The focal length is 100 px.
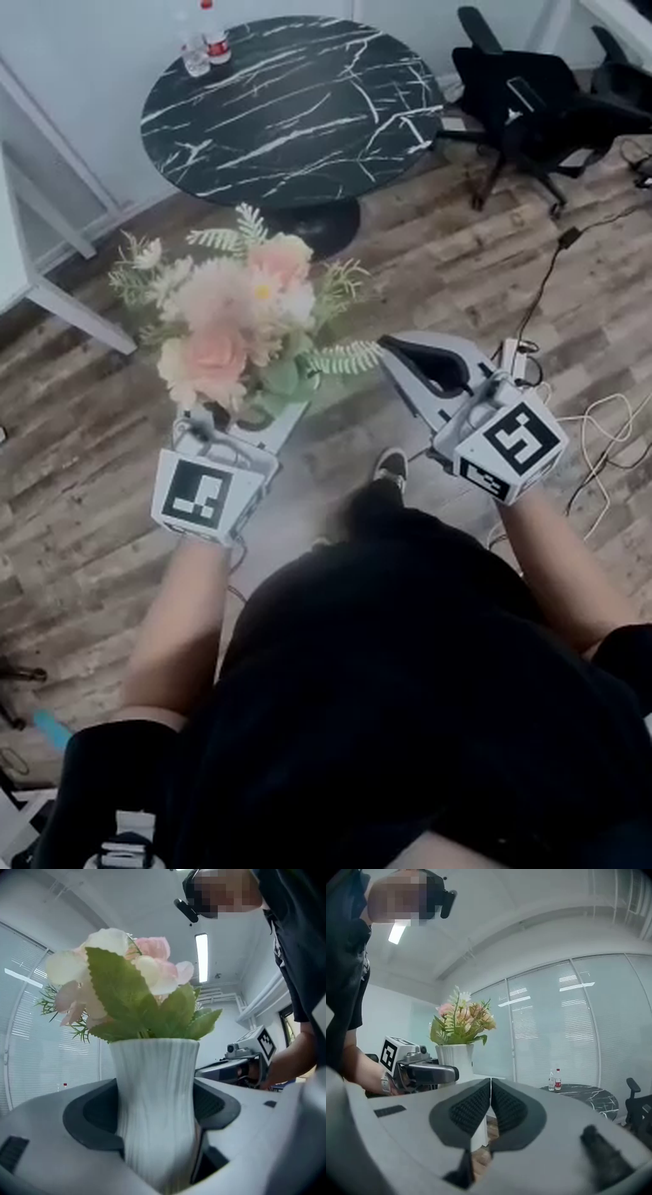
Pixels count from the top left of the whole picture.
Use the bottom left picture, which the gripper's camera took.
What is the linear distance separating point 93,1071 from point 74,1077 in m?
0.292

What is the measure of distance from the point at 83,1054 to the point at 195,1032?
4.545 feet

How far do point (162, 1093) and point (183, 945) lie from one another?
2.700 m

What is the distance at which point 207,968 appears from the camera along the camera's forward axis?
1788mm

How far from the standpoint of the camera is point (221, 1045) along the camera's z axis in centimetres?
277.9

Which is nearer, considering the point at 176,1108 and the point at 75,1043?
the point at 176,1108

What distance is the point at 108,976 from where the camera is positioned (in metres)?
0.046

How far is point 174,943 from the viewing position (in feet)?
5.685

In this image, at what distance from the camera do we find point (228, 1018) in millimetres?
2767

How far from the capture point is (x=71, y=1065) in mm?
788

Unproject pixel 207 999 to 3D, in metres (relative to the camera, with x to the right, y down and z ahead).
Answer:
(1.417, -1.022, 2.819)

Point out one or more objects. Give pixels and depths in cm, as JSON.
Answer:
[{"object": "ribbed white vase", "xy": [158, 1111], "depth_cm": 5.1}]

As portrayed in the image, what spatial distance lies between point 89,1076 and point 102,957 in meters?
1.451

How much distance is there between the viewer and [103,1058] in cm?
124.8

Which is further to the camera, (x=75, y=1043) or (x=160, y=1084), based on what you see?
(x=75, y=1043)

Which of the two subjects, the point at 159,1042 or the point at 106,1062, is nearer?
the point at 159,1042

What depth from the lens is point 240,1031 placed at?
8.780 ft

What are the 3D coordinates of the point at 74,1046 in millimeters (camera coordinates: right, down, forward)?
(-1041, 181, 869)
